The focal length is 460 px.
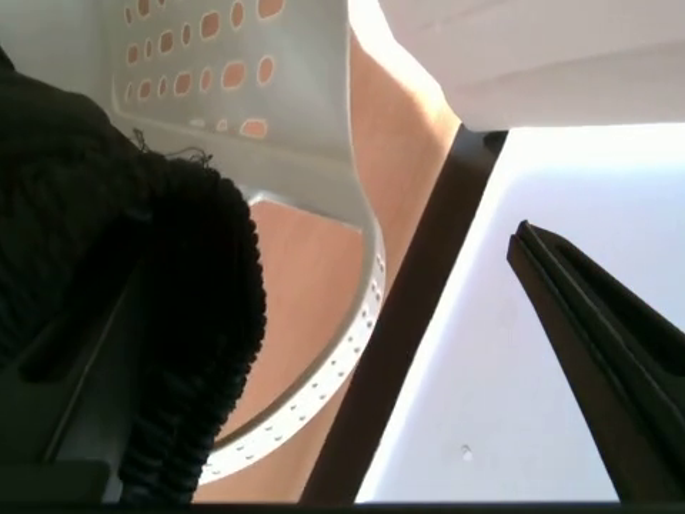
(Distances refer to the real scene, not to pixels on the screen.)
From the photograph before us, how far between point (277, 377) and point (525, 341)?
13.25 inches

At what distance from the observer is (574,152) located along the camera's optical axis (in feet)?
2.20

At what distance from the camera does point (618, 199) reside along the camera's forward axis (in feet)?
1.97

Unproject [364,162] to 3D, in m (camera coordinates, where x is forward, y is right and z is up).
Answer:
(0.713, 0.032, 0.144)

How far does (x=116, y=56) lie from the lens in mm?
396

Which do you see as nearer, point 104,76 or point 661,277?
point 104,76

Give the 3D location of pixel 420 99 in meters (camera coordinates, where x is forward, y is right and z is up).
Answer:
(0.778, 0.127, 0.260)

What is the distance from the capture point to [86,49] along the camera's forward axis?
0.41m

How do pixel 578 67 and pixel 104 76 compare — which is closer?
pixel 104 76

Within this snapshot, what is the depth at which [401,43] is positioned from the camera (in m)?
0.72

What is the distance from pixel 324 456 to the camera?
730mm

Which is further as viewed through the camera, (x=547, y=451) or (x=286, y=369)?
(x=286, y=369)

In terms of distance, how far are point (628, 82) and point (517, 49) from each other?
0.14m

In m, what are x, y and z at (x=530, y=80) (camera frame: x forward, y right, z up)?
(0.657, 0.257, 0.243)

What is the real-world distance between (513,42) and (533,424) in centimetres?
47.1

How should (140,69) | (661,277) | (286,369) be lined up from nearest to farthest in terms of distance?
(140,69) < (661,277) < (286,369)

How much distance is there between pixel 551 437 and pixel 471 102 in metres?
0.51

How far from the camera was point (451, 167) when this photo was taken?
0.81m

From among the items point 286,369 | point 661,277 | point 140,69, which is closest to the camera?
point 140,69

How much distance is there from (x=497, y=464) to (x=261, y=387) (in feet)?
1.03

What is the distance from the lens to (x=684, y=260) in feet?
1.72

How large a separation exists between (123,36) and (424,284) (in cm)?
52.7

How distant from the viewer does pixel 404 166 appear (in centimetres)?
77.4
